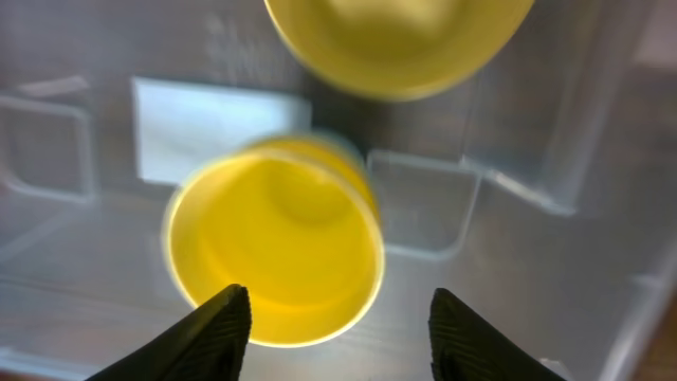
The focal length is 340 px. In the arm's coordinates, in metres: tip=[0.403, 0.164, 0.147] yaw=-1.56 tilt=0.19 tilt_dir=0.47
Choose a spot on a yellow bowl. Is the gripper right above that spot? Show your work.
Yellow bowl: at (394, 49)
Spot straight below the gripper: (354, 183)
Gap right in the picture ~ 0.022 m
Gap up in the picture ~ 0.087 m
Picture right, in the arm's axes = (cos(yaw), sin(yaw)) = (cos(-1.56), sin(-1.56)) = (0.011, -1.000)
Picture up, in the arm's axes = (-sin(yaw), cos(yaw)) = (1.000, 0.011)
Move = gap right * picture right + gap up * picture up = 0.022 * (0.011, -1.000) + 0.087 * (1.000, 0.011) = (0.087, -0.021) m
New position = tip + move = (0.403, 0.164) + (0.087, -0.021) = (0.490, 0.143) m
Length of the move = sqrt(0.087**2 + (-0.021)**2) = 0.089 m
Lined up (within 0.02 m)? 0.089 >= 0.02, so no
